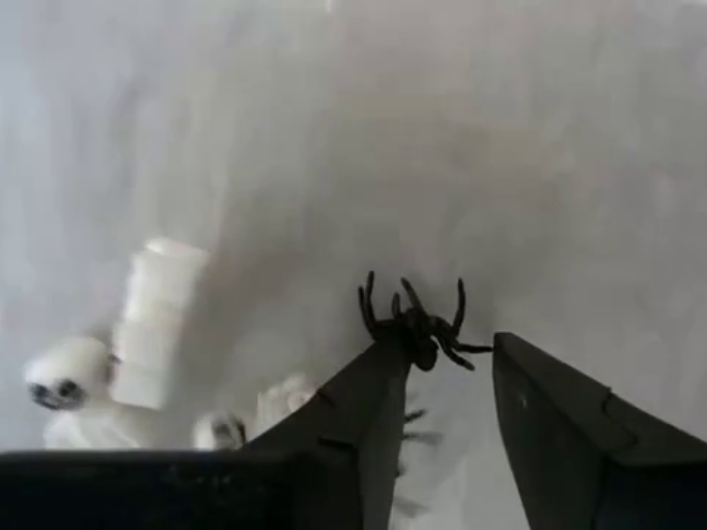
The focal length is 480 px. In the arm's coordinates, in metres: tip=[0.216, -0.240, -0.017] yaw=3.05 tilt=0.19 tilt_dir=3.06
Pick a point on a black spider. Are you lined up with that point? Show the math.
Black spider: pixel (414, 321)
Spot straight below the gripper: (447, 353)
Error right in the picture ≈ -0.011 m
Error up in the picture ≈ 0.017 m
Picture right, in the arm's axes = (cos(yaw), sin(yaw)) = (cos(3.05), sin(3.05)) = (-0.996, 0.091)
Picture up, in the arm's axes = (-sin(yaw), cos(yaw)) = (-0.091, -0.996)
Move = error right × picture right + error up × picture up = -0.011 × (-0.996, 0.091) + 0.017 × (-0.091, -0.996) = (0.009, -0.018) m
New position = tip + move = (0.216, -0.240) + (0.009, -0.018) = (0.225, -0.258) m
Distance to move = √(0.009² + (-0.018)²) = 0.02012 m
Lined up (within 0.02 m)? 0.02012 ≥ 0.02, so no
